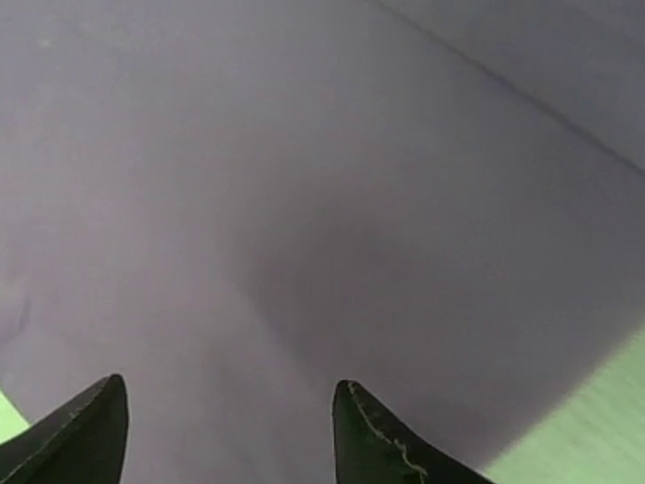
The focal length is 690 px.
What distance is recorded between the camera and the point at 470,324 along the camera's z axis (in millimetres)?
179

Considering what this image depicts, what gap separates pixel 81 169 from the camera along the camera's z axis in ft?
0.68

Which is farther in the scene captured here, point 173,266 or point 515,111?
point 173,266

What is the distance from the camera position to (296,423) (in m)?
0.20

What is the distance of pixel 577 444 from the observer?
179mm

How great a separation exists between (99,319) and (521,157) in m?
0.14

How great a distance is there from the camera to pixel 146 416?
0.722ft

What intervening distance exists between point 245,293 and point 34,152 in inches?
3.21

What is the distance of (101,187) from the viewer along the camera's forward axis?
0.20m

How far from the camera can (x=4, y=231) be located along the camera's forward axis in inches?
8.81

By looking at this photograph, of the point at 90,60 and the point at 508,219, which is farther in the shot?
the point at 90,60

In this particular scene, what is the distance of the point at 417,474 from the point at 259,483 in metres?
0.13

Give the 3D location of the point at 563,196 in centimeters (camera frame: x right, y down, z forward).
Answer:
(5.5, -1.0, 16.4)

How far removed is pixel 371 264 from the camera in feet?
0.60

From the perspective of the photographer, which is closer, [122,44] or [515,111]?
[515,111]

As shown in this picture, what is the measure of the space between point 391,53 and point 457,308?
6.4 centimetres

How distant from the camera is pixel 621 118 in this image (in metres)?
0.16

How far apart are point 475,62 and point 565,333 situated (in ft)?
0.22

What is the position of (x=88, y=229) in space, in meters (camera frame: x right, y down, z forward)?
(-0.073, -0.004, 0.211)

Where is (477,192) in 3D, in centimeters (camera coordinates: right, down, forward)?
(3.6, -1.1, 17.0)

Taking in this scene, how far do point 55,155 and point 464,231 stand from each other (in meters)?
0.12
